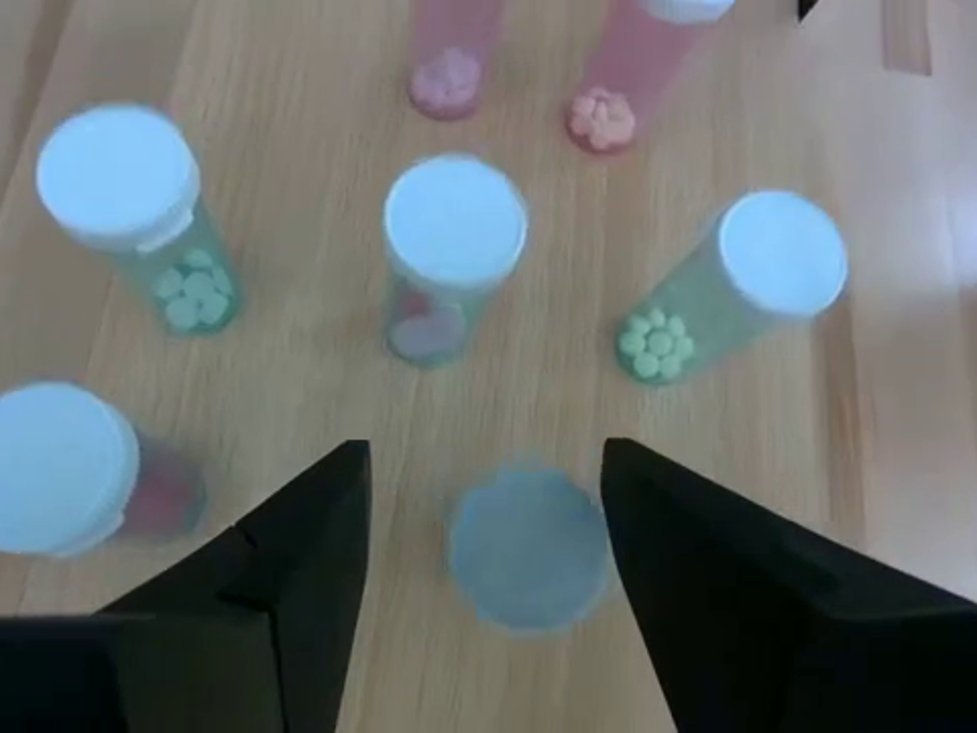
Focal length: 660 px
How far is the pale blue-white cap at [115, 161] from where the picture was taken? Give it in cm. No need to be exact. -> 12 centimeters
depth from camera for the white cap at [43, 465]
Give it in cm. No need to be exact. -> 10 centimeters
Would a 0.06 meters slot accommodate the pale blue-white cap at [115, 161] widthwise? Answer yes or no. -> yes
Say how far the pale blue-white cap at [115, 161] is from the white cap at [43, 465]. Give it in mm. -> 53 millimeters
